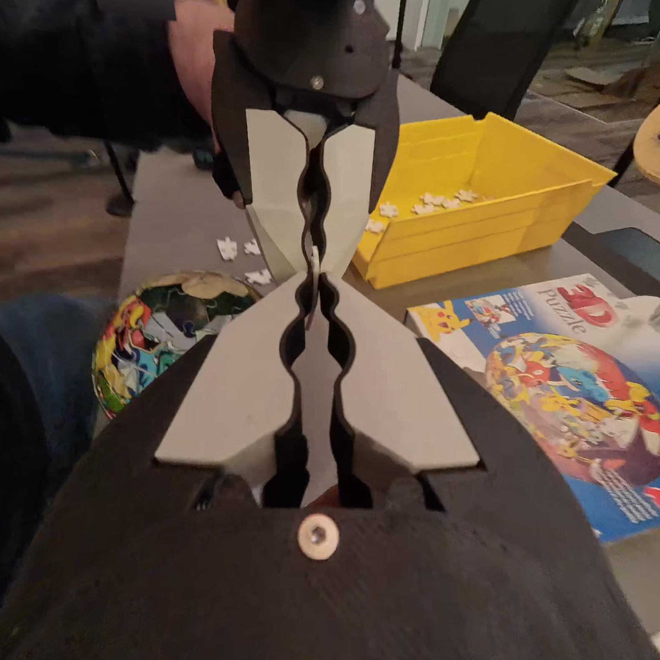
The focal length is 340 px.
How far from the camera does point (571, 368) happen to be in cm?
27.2

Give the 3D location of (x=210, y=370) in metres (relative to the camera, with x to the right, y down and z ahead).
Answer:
(-0.030, 0.010, 0.084)

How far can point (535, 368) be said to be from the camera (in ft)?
0.892

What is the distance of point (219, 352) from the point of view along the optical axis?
89mm

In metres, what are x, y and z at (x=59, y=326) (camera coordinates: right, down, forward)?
(-0.297, -0.006, 0.357)

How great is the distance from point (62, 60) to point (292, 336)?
0.281 m

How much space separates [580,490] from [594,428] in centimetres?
4.8

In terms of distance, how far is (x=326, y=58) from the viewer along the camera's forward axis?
144 mm

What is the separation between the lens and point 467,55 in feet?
3.567

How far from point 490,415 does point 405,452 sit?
0.074ft

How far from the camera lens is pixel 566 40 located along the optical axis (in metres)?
4.186

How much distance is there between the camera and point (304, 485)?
259mm

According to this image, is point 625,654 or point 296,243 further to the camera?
point 296,243

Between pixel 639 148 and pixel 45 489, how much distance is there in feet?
1.834

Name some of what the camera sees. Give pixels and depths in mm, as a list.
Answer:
- yellow bin [458,249]: 380 mm

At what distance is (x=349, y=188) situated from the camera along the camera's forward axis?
6.27 inches

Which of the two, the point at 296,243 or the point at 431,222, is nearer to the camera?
the point at 296,243

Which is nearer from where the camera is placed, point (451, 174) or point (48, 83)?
point (48, 83)
